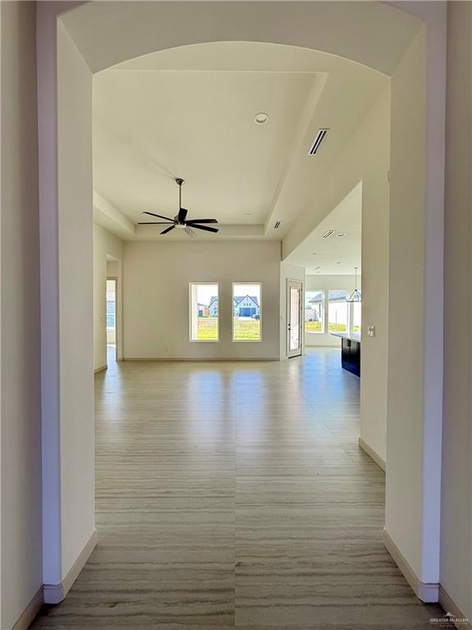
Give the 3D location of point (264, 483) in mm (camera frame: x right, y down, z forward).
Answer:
(230, 1369, 2459)

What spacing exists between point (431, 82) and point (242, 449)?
3.08m

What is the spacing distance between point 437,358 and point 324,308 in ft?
39.1

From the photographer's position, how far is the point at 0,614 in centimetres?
119

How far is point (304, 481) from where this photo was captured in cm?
249

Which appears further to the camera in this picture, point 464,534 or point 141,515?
point 141,515

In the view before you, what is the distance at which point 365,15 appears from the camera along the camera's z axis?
4.83 ft

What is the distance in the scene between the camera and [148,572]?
1.63m

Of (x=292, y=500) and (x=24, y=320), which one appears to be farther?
(x=292, y=500)

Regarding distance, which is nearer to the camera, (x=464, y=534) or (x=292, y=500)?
(x=464, y=534)

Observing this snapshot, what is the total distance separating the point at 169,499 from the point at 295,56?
3.41m

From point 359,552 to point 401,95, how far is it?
8.46 feet

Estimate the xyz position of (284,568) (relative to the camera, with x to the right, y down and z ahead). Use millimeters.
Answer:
(265, 1380, 1646)

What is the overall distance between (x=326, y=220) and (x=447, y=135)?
336 centimetres

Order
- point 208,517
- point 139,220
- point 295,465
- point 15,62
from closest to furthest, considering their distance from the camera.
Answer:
point 15,62, point 208,517, point 295,465, point 139,220

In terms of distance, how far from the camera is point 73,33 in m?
1.51

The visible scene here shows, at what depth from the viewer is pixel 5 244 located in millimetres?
1229

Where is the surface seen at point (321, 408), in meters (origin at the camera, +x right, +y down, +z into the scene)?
(1.26, 1.37, 4.45)

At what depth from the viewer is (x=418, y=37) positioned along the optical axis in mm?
1497

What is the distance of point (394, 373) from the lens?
1704 mm

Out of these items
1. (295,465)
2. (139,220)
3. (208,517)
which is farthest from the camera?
(139,220)

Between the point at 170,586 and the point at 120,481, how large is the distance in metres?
1.14

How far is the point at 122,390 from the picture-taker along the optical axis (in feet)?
18.1
